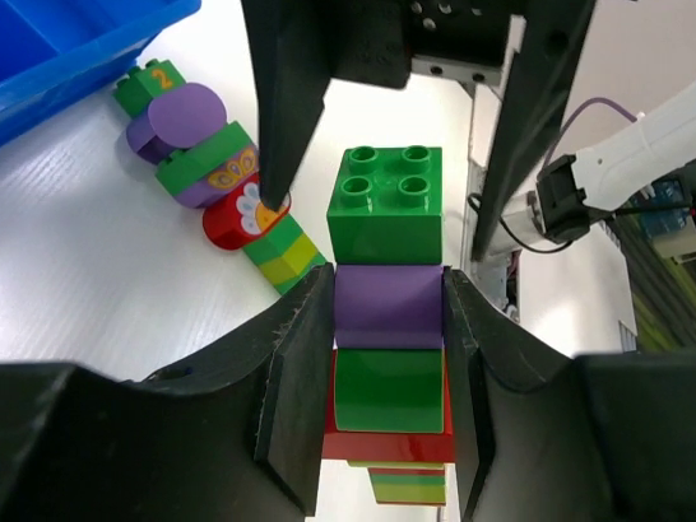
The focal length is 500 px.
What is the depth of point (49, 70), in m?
0.223
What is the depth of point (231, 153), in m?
0.350
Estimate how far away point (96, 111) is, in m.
0.319
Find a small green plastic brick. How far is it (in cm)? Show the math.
Pixel: (149, 82)
Edge pixels: (118, 103), (174, 65)
Apparent span = sqrt((174 - 118)**2 + (103 - 65)**2) = 68 px
Actual span ~ 4.4 cm
Depth = focal length * actual span / apparent span = 500 * 4.4 / 68 = 32.4 cm
